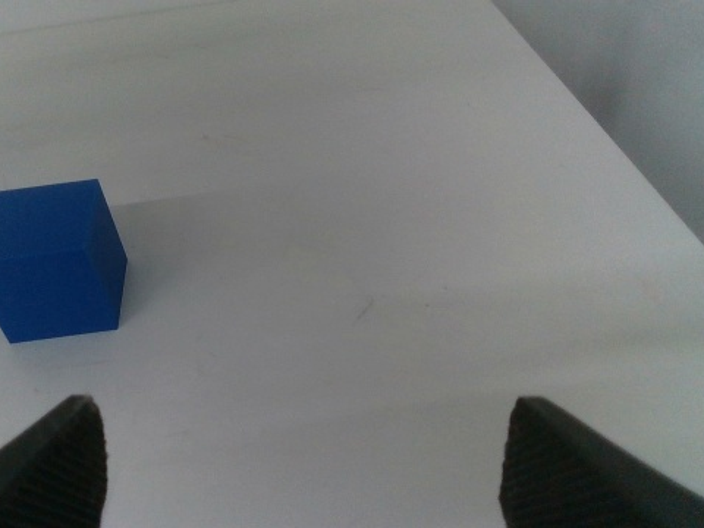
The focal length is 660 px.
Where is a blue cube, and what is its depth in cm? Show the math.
Position in the image: (44, 263)
Endpoints: (35, 186), (55, 336)
Span in the image = √((55 - 35)² + (336 - 186)²) = 151 px
True span ≈ 7.0 cm
Depth = focal length × true span / span in the image = 660 × 7.0 / 151 = 30.6 cm
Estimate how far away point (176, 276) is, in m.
0.334
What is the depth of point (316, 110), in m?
0.442
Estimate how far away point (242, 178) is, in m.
0.392
